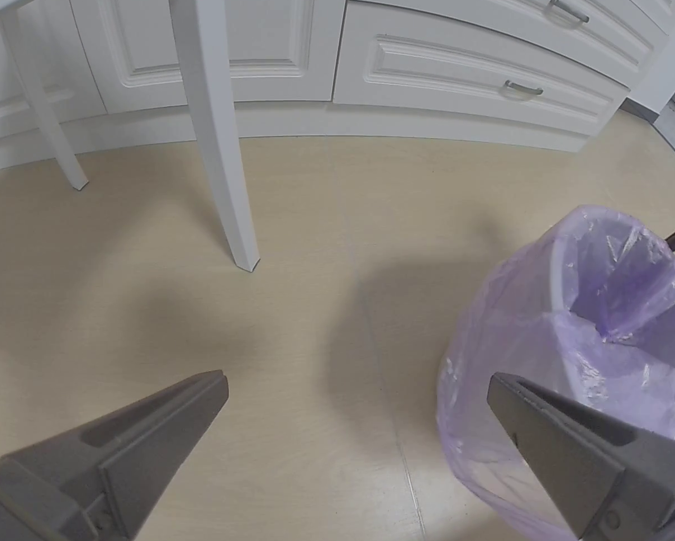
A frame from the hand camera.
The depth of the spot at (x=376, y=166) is 51.7 centimetres.
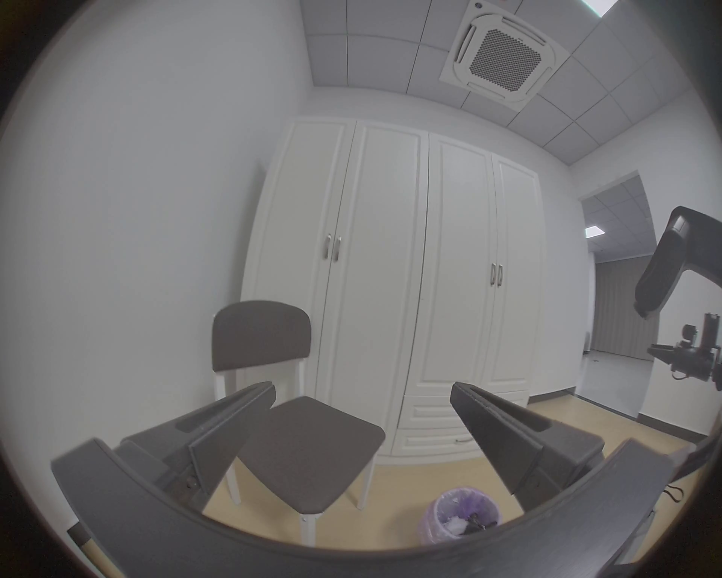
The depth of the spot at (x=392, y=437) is 80.4 centimetres.
